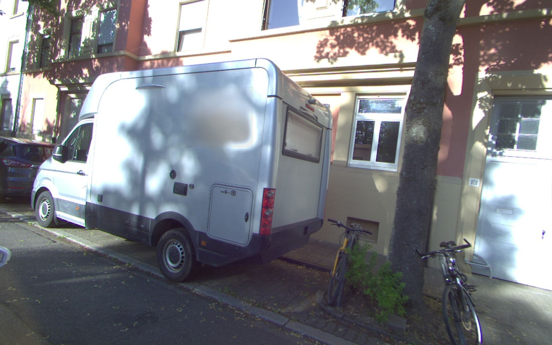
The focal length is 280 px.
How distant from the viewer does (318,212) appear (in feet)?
15.7

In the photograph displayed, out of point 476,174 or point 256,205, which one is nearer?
point 256,205

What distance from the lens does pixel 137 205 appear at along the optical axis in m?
4.16

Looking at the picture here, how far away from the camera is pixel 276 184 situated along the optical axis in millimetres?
3206

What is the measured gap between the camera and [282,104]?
10.4 ft

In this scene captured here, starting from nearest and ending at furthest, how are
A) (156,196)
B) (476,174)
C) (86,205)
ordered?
(156,196)
(86,205)
(476,174)

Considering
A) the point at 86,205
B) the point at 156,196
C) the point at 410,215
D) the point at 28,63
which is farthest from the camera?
the point at 28,63

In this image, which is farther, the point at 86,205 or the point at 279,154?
the point at 86,205

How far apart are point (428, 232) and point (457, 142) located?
3203mm

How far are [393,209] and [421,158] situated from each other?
3030 millimetres

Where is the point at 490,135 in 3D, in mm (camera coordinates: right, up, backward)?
(4291, 875, -5720)

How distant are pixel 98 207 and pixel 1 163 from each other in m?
4.59

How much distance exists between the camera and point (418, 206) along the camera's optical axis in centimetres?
351

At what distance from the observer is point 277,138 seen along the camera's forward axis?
10.2 ft

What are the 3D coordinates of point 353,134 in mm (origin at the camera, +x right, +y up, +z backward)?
(1883, 1074, -6991)

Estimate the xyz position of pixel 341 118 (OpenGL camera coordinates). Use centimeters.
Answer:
(158, 146, -704)

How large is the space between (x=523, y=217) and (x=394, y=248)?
98.1 inches

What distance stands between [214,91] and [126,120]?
5.60ft

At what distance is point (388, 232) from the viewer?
6331 millimetres

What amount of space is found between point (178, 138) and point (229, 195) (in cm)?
113

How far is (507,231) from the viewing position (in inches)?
226

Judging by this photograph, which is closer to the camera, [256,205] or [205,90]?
[256,205]

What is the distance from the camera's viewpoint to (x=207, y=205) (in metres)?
3.51
